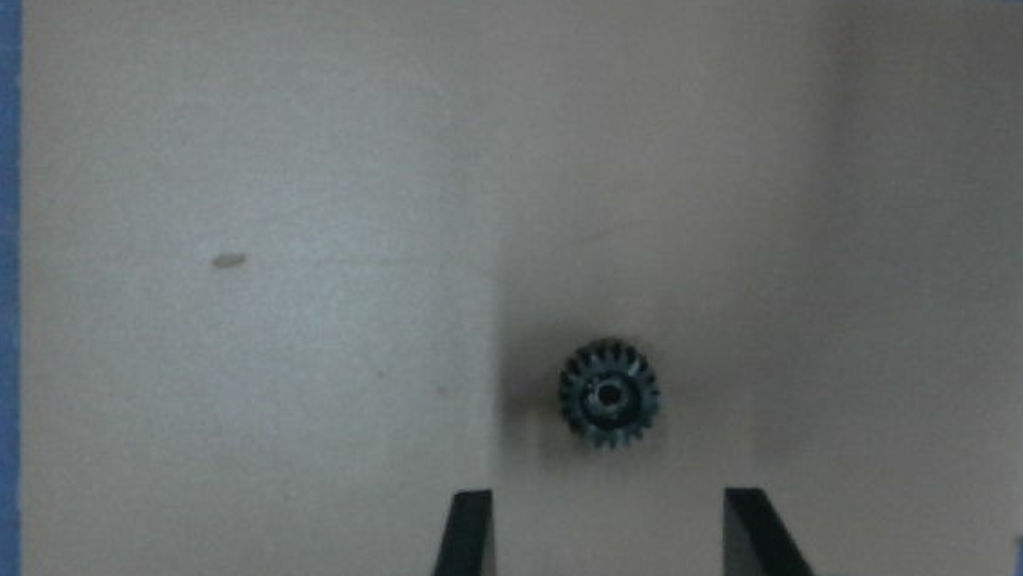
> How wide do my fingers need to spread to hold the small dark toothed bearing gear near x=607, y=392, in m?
0.021 m.
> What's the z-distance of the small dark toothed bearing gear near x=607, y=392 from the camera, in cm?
18.4 cm.
